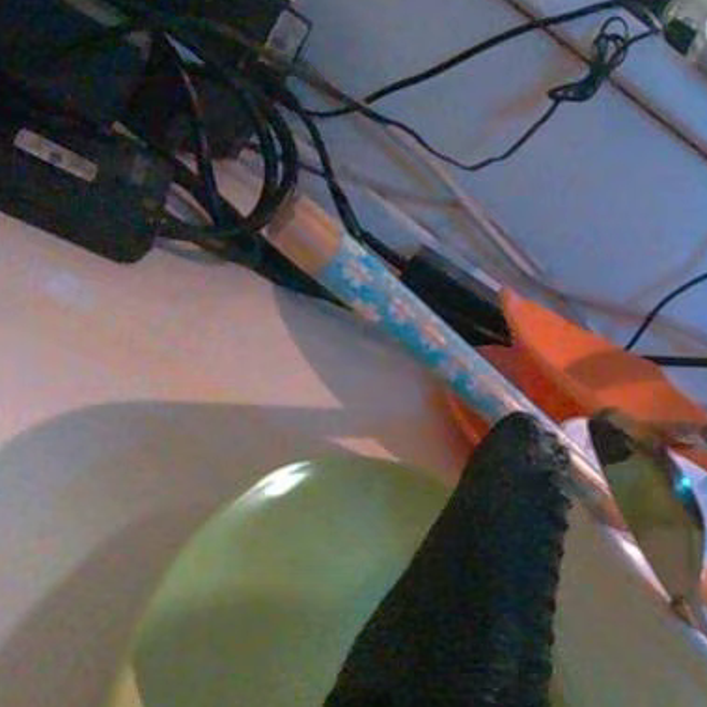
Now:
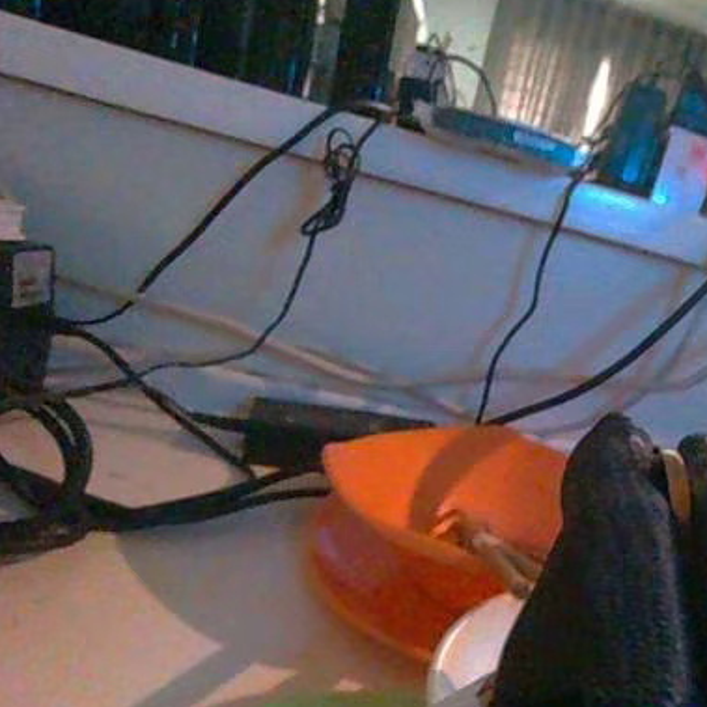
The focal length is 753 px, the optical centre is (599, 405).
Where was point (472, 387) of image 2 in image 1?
[625, 322]
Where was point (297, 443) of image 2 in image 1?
[451, 296]
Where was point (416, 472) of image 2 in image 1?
[561, 362]
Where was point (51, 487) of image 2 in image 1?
[235, 216]
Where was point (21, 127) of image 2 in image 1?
out of view
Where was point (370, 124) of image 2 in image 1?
[644, 29]
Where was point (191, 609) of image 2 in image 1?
[323, 369]
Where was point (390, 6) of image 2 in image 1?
out of view
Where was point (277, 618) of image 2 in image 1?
[397, 417]
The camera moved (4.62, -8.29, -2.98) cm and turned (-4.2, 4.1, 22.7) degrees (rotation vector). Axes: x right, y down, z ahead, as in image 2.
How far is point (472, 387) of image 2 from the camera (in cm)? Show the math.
Same point in image 1: (625, 322)
Lens distortion: small
Without the rotation = (625, 322) rotated by (4.2, -4.1, -22.7) degrees = (527, 274)
Parallax in y = 274 − 387 = -113 px
Pixels from centre = 274 − 405 = -131 px
Depth = (focal length × move down − pixels from centre × move ahead) / parallax = (753 × (-8.29) − (-131) × (-2.98)) / (-113) = (-6242.37 − 390.38) / (-113) = -6632.75 / (-113) = 58.7 cm
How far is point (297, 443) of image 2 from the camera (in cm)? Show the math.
Same point in image 1: (451, 296)
Lens distortion: small
Without the rotation = (451, 296) rotated by (4.2, -4.1, -22.7) degrees = (351, 316)
Parallax in y = 316 − 443 = -127 px
Pixels from centre = 316 − 405 = -89 px
Depth = (focal length × move down − pixels from centre × move ahead) / parallax = (753 × (-8.29) − (-89) × (-2.98)) / (-127) = (-6242.37 − 265.22) / (-127) = -6507.59 / (-127) = 51.2 cm
